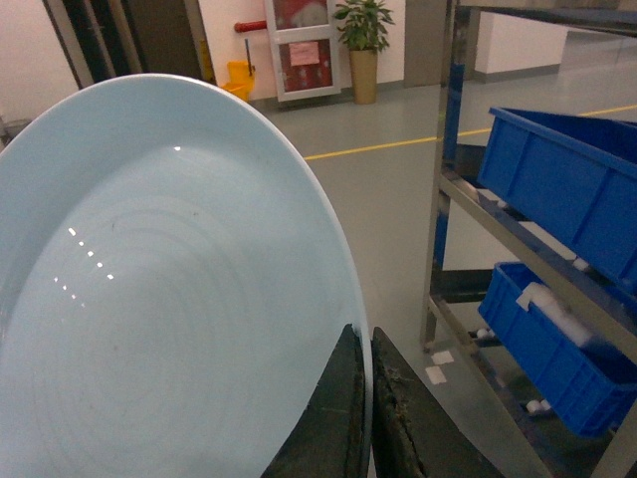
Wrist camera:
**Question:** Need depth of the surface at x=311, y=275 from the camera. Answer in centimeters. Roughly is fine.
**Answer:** 11

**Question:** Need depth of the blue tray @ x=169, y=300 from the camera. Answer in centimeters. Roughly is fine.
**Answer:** 13

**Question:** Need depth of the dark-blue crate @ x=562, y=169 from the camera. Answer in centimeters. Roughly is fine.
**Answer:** 70

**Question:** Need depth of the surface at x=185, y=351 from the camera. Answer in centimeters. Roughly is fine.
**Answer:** 12

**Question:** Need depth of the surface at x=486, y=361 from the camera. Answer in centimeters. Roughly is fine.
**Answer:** 102

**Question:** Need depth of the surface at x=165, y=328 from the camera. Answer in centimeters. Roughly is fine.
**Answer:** 13

